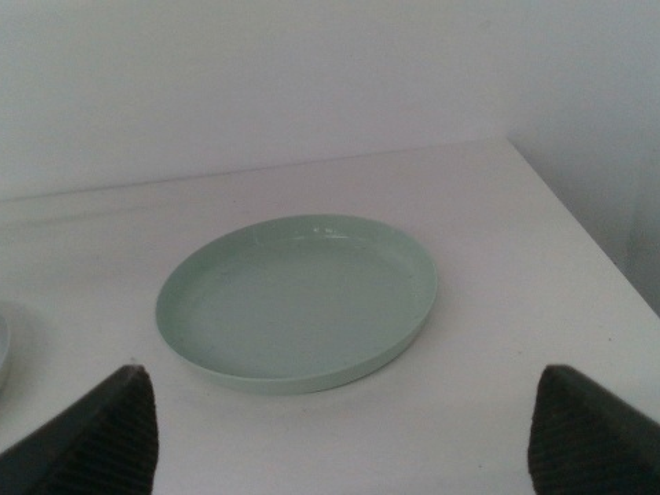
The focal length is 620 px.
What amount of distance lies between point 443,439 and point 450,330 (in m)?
0.086

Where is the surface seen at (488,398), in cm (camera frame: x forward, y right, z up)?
(34.3, 8.6, -8.2)

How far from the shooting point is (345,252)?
475 mm

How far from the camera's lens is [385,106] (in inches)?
24.28

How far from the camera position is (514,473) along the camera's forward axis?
30.4cm

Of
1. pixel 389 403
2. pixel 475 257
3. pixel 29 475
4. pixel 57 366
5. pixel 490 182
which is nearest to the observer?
pixel 29 475

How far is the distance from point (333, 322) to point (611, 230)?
0.447m

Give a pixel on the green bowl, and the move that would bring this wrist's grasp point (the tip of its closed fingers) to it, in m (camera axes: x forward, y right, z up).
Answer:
[299,303], offset (0.307, -0.024, -0.007)

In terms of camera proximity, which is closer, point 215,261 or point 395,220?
point 215,261

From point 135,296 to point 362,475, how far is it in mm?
227

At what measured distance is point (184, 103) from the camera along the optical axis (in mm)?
600

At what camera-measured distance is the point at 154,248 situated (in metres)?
0.513

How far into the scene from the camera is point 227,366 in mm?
376

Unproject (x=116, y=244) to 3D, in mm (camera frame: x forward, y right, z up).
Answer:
(524, -182, 3)

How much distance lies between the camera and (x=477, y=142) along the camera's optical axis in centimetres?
64.7

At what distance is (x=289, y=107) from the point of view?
610mm

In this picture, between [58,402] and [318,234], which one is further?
[318,234]

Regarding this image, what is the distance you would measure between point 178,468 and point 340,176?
0.350 metres
